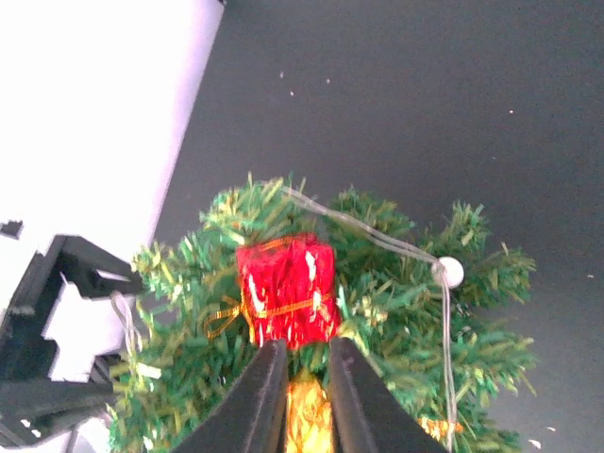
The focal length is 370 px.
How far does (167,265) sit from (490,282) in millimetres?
152

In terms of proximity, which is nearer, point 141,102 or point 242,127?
point 242,127

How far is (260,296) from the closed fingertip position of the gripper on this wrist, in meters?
0.04

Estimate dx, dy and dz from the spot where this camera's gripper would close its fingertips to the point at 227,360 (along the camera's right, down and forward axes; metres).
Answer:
(-0.028, 0.015, 0.039)

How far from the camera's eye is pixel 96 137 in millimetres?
600

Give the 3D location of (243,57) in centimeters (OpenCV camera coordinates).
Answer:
(-8.7, -27.3, 58.9)

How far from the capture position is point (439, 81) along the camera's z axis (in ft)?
1.28

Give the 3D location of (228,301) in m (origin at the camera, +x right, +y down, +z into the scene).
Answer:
(-0.027, 0.029, 0.143)

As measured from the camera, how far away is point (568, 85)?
1.047 feet

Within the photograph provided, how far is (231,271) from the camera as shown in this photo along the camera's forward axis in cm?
15.0

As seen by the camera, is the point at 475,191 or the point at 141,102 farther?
the point at 141,102

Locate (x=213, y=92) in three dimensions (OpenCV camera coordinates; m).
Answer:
(-0.142, -0.229, 0.621)

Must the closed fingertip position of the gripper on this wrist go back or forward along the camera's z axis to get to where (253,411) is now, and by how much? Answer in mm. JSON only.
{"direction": "back", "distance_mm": 37}

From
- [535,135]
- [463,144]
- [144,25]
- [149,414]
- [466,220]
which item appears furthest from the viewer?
[144,25]

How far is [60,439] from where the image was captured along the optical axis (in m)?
0.70

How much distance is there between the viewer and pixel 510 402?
0.31 metres

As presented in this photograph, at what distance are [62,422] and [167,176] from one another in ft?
1.75

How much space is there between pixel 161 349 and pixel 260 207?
0.221ft

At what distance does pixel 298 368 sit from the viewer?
5.16 inches

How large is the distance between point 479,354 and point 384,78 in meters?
0.36

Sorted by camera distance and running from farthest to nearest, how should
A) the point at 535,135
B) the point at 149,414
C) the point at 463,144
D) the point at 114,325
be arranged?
the point at 114,325
the point at 463,144
the point at 535,135
the point at 149,414

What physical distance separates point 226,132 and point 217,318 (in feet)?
1.60

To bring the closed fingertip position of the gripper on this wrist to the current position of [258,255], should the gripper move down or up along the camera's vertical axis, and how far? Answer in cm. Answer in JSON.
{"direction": "up", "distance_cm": 2.3}

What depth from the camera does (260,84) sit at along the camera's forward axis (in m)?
0.56

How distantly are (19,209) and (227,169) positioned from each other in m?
0.32

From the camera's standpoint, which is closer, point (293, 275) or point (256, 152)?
point (293, 275)

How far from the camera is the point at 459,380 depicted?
5.81 inches
